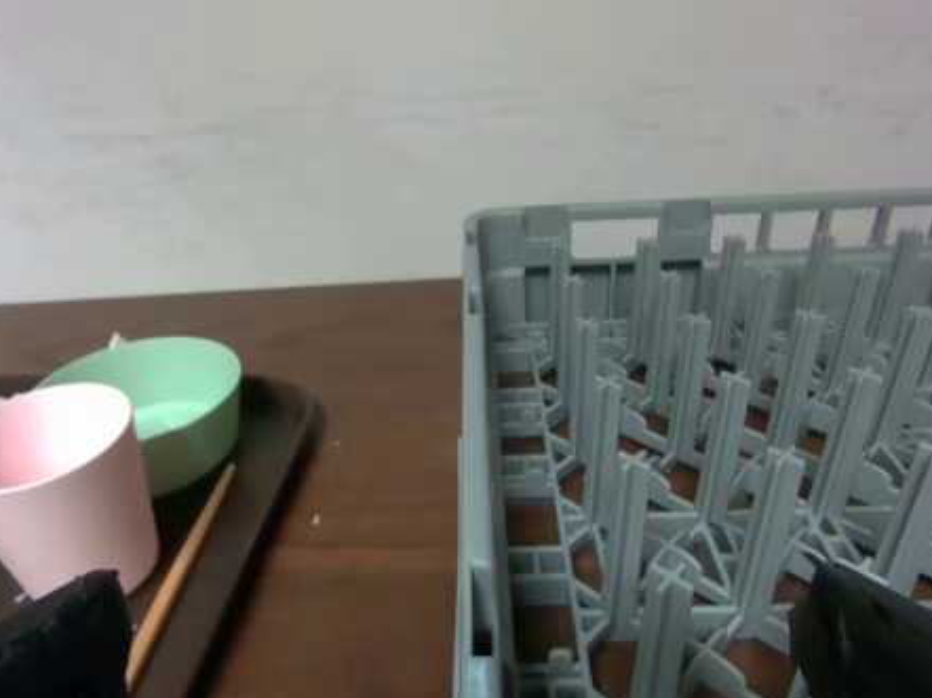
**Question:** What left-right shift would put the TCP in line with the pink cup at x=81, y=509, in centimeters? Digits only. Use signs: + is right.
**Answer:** -14.7

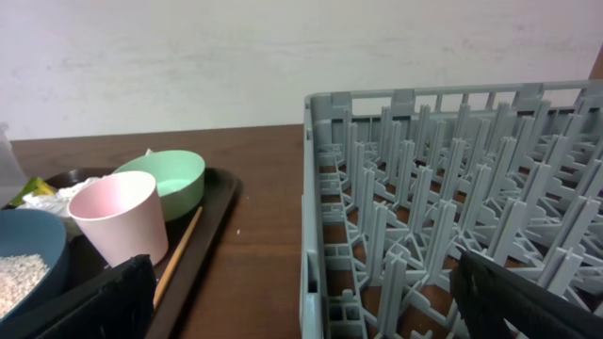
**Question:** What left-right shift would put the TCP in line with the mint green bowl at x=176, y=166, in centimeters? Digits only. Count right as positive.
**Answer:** -17.6

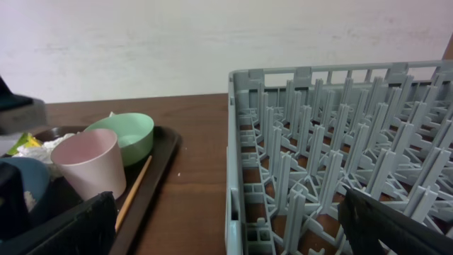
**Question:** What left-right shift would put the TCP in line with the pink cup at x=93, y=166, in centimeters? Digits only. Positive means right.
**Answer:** -14.9

